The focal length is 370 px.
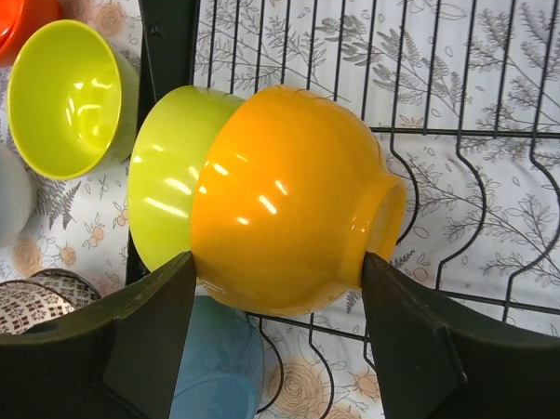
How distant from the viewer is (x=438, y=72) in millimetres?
220

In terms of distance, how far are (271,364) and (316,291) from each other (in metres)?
0.159

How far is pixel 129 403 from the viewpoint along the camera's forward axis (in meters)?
0.082

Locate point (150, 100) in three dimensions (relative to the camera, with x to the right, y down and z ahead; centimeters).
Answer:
(-7.9, -6.7, 22.4)

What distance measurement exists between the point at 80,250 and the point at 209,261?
249 mm

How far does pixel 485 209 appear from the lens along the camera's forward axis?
21.4 cm

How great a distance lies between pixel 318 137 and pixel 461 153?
0.129 meters

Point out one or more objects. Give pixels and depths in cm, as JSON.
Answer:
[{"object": "blue bowl", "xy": [217, 368], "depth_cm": 19.3}, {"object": "orange bowl", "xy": [291, 191], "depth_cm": 12.5}, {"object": "lime-green bowl", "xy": [161, 187], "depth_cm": 15.3}]

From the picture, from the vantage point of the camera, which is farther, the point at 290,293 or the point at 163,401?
the point at 290,293

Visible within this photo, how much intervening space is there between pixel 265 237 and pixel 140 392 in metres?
0.059

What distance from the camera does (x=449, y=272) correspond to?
8.78 inches

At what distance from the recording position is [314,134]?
132mm

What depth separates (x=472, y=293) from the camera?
0.219 metres

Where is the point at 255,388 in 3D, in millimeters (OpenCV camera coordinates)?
(-14, 104, 209)

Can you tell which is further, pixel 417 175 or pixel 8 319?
pixel 8 319

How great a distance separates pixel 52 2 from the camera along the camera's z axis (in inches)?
11.43

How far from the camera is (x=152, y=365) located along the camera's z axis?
9.6 centimetres

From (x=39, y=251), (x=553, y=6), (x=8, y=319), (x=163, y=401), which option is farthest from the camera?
(x=39, y=251)
